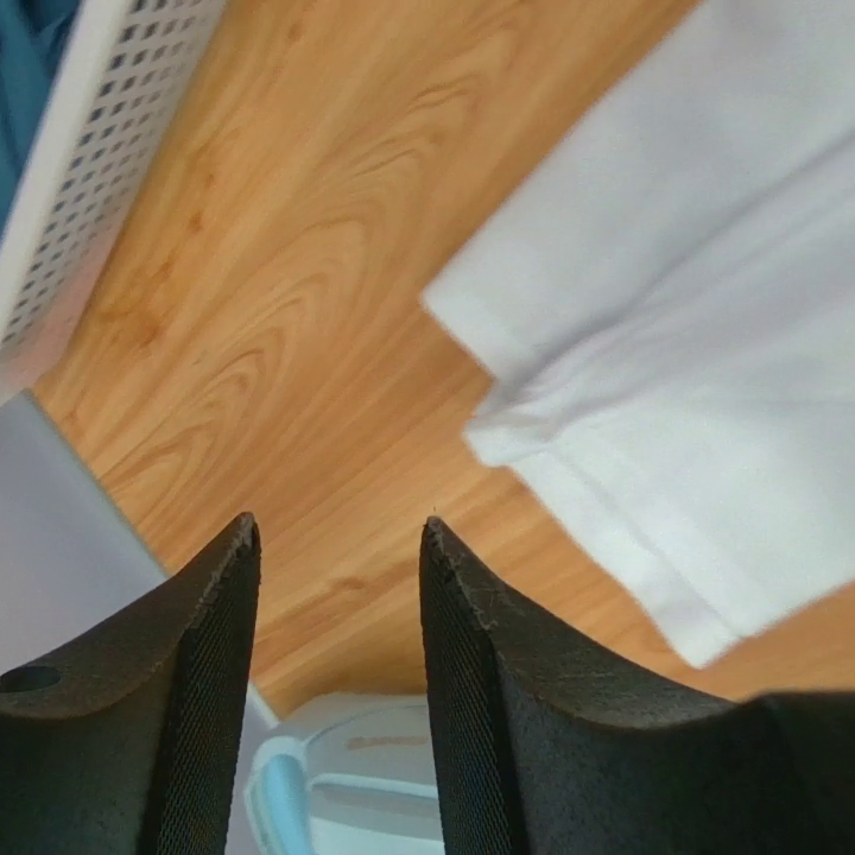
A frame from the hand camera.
Only counting the approach direction, the white t-shirt at <822, 303> is forward of the fingertip plane by 109 mm.
In the left-right direction, the white t-shirt at <822, 303> is displaced from the claw by 153 mm right.
